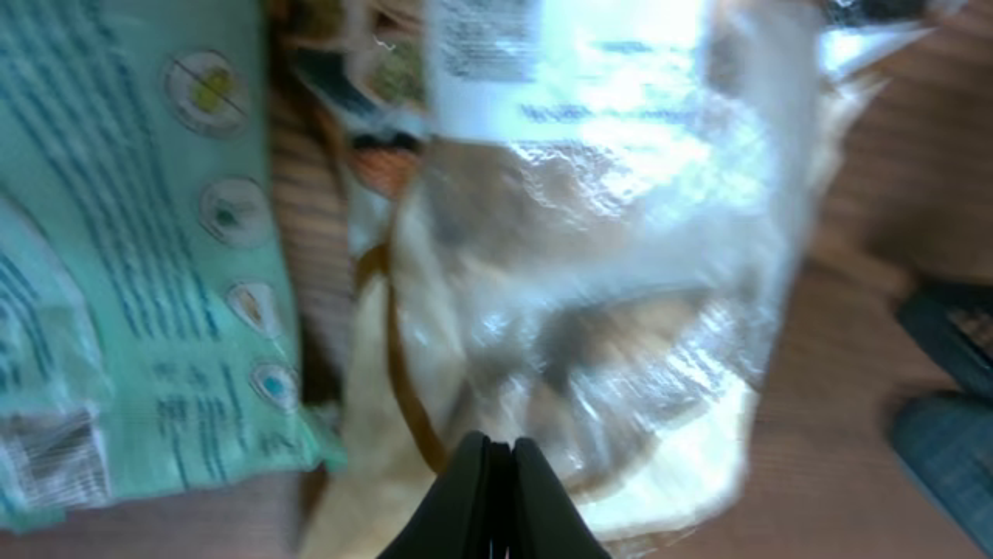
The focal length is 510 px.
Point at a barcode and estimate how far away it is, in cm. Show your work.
Pixel: (487, 25)
Endpoints: (442, 41), (537, 41)
Apparent size = 537 − 442 = 95 px
True size ≈ 1.6 cm
Depth = focal length × true size / apparent size = 510 × 1.6 / 95 = 8.6 cm
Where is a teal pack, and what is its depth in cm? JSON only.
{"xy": [149, 351], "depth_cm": 9.8}
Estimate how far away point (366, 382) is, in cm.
13.6
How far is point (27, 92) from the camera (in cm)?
7.1
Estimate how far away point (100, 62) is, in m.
0.072
